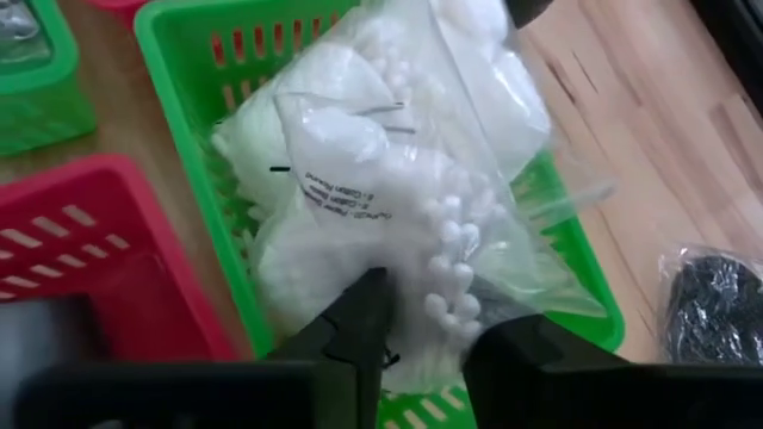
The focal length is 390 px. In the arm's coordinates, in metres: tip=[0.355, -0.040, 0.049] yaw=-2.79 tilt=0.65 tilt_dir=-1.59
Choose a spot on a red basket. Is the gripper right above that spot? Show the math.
Red basket: at (88, 240)
Spot straight below the gripper: (417, 282)
Error right in the image ≈ -0.096 m
Error up in the image ≈ 0.013 m
Image right, in the arm's axes = (cos(yaw), sin(yaw)) = (cos(-2.79), sin(-2.79)) = (-0.939, -0.344)
Image up, in the arm's axes = (-sin(yaw), cos(yaw)) = (0.344, -0.939)
Move = error right × image right + error up × image up = -0.096 × (-0.939, -0.344) + 0.013 × (0.344, -0.939) = (0.095, 0.021) m
Goal = tip + move = (0.355, -0.040) + (0.095, 0.021) = (0.450, -0.019) m
Distance to move = √(0.095² + 0.021²) = 0.097 m
Lined up (within 0.02 m)? 0.097 ≥ 0.02, so no
